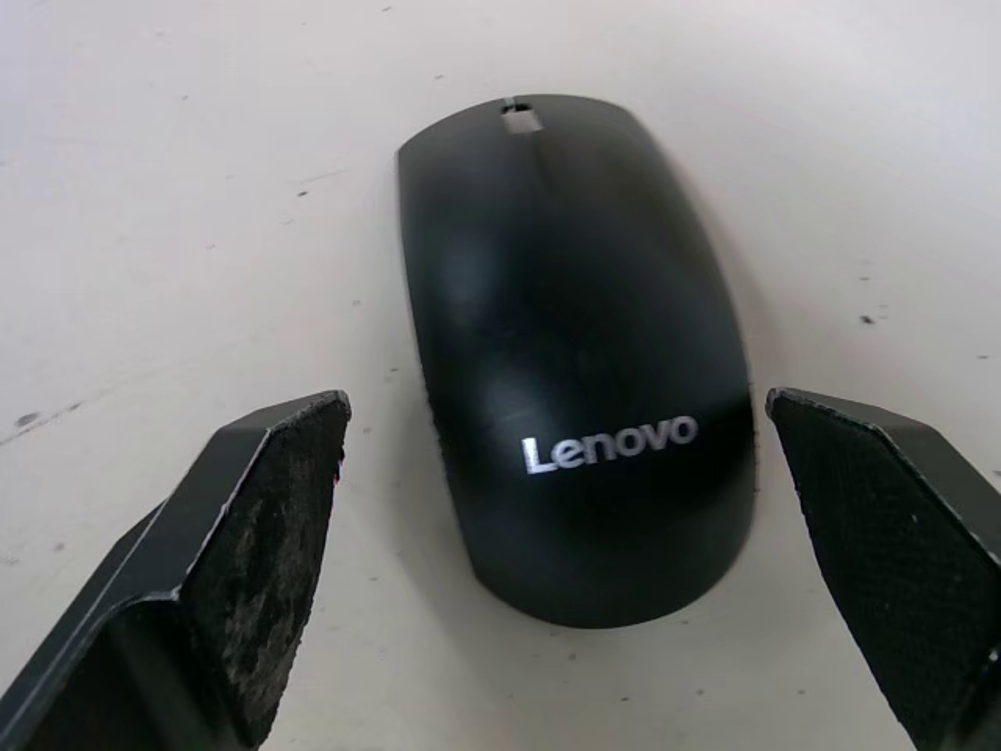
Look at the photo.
**Question:** How wide does the hand have to open to take the mouse cover (cm)? A rough figure will do. Format: JSON
**Answer:** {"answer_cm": 6}

**Question:** I'm curious how long the mouse cover is. Use cm. A rough figure will do. Format: JSON
**Answer:** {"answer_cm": 10}

